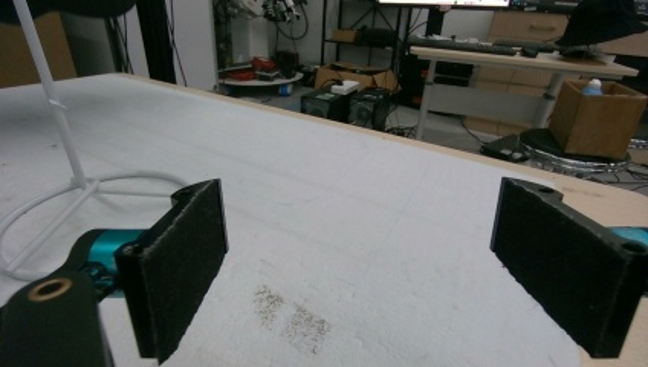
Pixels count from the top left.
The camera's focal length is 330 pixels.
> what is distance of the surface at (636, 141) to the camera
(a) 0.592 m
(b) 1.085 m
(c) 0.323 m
(b) 1.085 m
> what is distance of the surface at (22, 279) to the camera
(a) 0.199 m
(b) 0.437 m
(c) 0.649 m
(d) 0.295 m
(a) 0.199 m
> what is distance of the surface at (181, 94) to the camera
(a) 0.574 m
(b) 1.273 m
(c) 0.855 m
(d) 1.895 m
(a) 0.574 m
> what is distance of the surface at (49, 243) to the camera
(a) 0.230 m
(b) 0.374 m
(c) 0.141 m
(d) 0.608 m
(a) 0.230 m
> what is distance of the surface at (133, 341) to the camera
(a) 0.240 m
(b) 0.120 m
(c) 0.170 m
(c) 0.170 m
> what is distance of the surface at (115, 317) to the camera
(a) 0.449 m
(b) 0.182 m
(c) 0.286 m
(b) 0.182 m
